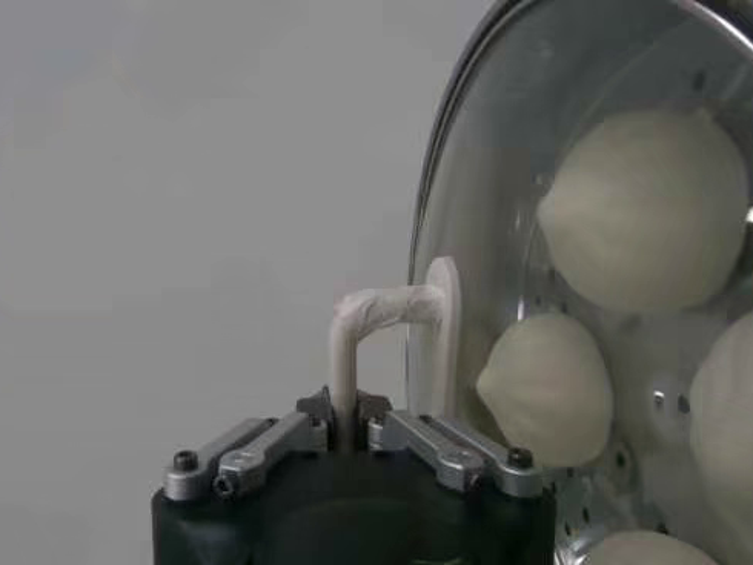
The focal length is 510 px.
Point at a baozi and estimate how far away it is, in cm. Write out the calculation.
Location: (543, 386)
Edge pixels: (500, 424), (603, 361)
Apparent size = √((603 - 500)² + (424 - 361)²) = 121 px
Real size ≈ 5.7 cm
Depth = focal length · real size / apparent size = 510 · 5.7 / 121 = 24.0 cm
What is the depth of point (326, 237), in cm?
45.7
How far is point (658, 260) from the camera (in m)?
0.16
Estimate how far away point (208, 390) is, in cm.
48.5
